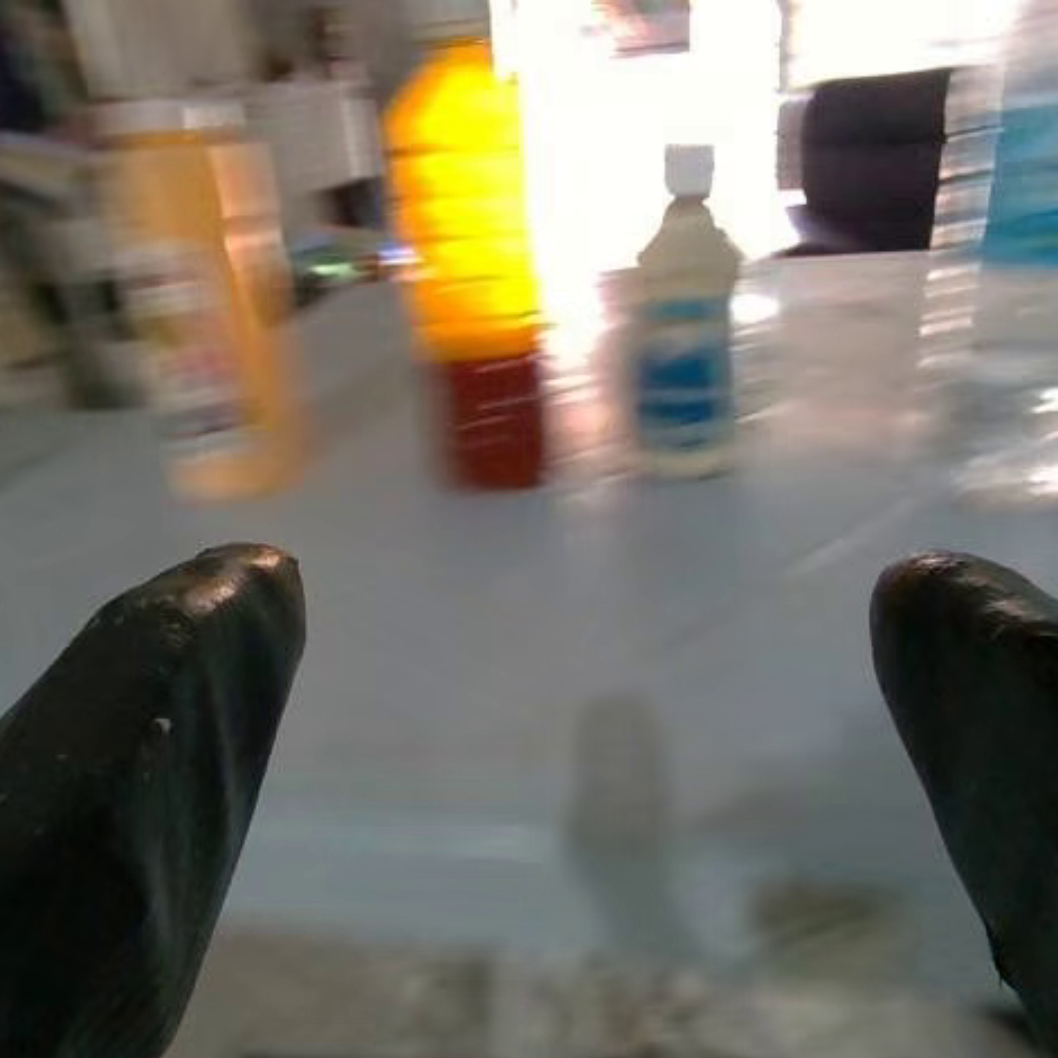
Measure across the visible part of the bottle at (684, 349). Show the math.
Real size ≈ 13.7 cm
Opposite edges: (681, 477), (690, 147)
Size in the image = √((690 − 681)² + (477 − 147)²) = 330 px
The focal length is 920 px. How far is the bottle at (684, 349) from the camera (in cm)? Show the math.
Distance from the camera = focal length × real size ÷ size in the image = 920 × 13.7 ÷ 330 = 38.2 cm
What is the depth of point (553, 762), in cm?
24.2
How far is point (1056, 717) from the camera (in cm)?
6.9
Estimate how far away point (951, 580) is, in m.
0.088
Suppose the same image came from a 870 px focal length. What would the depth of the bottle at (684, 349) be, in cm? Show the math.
Distance from the camera = focal length × real size ÷ size in the image = 870 × 13.7 ÷ 330 = 36.1 cm
